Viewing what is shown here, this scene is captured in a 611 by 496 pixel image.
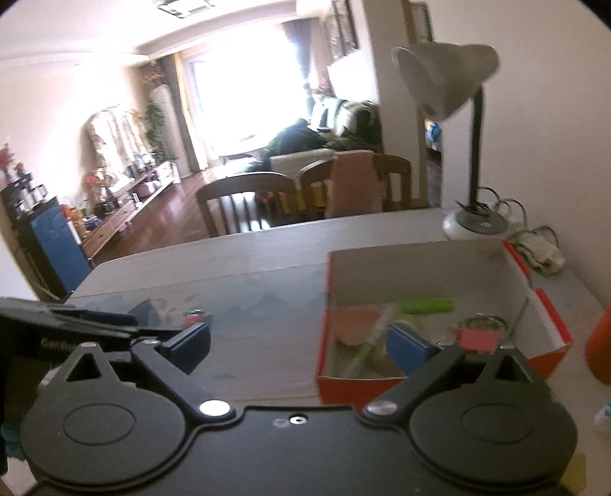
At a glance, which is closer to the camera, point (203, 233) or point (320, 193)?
point (320, 193)

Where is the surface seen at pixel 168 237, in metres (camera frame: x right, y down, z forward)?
(-1.368, -0.246, 2.717)

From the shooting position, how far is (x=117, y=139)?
2902mm

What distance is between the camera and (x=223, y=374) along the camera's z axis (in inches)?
14.71

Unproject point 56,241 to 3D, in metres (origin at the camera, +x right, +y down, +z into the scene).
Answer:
(-2.097, -0.175, 1.770)

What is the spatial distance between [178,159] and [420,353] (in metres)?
4.921

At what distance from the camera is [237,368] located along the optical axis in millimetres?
380

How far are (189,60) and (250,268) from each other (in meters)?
4.785

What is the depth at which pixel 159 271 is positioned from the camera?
644 millimetres

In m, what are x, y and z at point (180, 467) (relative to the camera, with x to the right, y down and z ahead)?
(-0.022, 0.037, 0.038)

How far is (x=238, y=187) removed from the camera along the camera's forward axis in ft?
3.592

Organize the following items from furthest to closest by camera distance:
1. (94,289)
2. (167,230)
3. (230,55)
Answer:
(230,55), (167,230), (94,289)

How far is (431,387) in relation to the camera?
65mm

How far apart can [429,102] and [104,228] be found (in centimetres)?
308.7

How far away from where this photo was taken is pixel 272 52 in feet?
11.711

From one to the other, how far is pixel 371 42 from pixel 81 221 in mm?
2945

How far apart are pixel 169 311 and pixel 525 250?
71.8 cm

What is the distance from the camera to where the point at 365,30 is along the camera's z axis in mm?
1470

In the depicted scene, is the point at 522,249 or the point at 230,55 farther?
the point at 230,55

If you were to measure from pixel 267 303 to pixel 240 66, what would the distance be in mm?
4610

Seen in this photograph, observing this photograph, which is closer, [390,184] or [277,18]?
[390,184]

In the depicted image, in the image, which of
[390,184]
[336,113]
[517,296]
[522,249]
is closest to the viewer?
[517,296]

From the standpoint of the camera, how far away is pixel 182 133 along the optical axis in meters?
4.087
